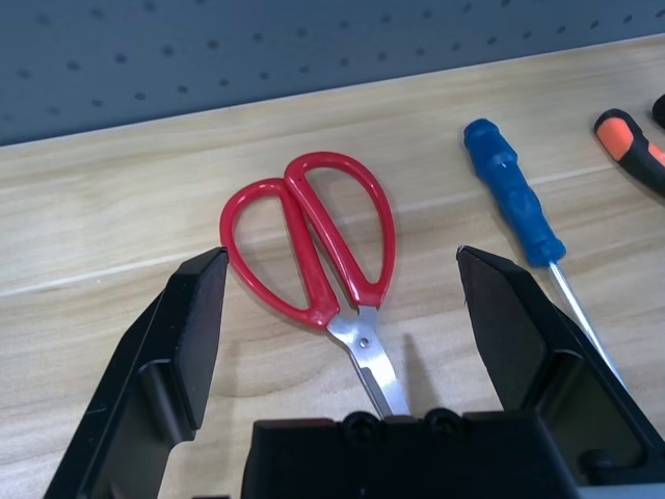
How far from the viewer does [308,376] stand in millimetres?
190

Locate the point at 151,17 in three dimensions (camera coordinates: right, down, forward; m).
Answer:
(-0.093, -0.121, 0.208)

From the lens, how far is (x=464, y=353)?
188mm

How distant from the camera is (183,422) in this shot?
0.090 meters

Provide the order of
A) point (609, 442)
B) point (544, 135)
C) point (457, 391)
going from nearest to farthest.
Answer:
point (609, 442)
point (457, 391)
point (544, 135)

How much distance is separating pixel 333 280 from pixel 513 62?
0.208 meters

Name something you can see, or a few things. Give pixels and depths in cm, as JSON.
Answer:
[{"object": "scissors", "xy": [317, 260], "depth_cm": 20.6}]

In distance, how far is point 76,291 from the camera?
20.7cm

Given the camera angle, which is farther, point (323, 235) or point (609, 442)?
point (323, 235)

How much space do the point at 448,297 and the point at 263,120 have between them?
0.159 metres

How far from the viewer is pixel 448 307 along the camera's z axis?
201mm

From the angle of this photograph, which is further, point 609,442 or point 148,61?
point 148,61

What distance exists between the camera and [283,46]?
0.240 m

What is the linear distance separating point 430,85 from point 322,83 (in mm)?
73

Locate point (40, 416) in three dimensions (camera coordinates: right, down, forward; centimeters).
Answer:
(-12.9, 7.2, 18.0)

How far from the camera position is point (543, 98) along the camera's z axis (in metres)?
0.263

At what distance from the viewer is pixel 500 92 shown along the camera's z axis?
0.269 metres

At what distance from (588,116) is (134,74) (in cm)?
27.5
